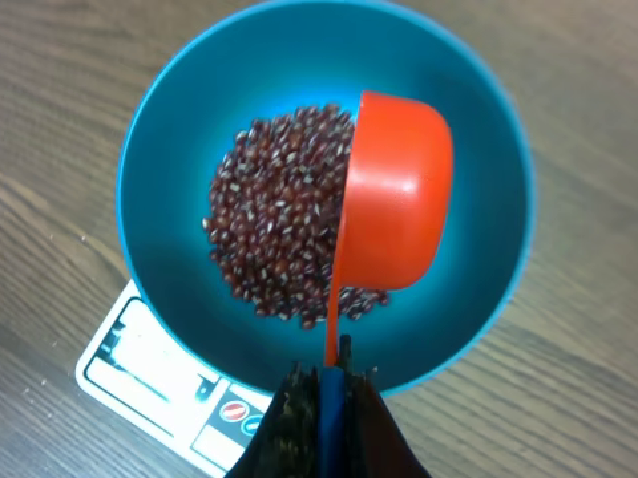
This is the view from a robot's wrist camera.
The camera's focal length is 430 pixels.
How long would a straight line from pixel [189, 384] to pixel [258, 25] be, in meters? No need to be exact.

0.19 meters

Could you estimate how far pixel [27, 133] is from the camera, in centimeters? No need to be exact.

28 centimeters

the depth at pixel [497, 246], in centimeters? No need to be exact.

18 centimeters

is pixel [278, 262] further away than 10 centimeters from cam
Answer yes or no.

Yes

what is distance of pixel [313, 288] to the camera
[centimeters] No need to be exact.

22 centimeters

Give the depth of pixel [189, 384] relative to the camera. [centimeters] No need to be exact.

24 centimeters

